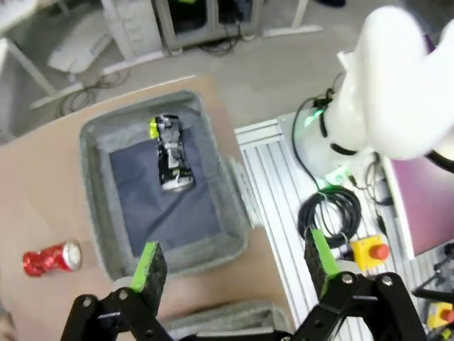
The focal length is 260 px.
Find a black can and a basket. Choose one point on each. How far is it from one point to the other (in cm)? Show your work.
Black can: at (170, 153), depth ~ 41.3 cm
Basket: at (92, 199), depth ~ 37.0 cm
Offset in the image plane ~ 14.2 cm
Depth offset = 41.3 - 37.0 = 4.3 cm
Straight-line distance = sqrt(offset in the image plane**2 + depth offset**2) = sqrt(14.2**2 + 4.3**2) = 14.8 cm
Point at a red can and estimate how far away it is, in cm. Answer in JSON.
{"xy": [52, 258], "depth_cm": 36.7}
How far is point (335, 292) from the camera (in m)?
0.084
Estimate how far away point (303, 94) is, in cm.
156.1
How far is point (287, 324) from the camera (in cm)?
33.2
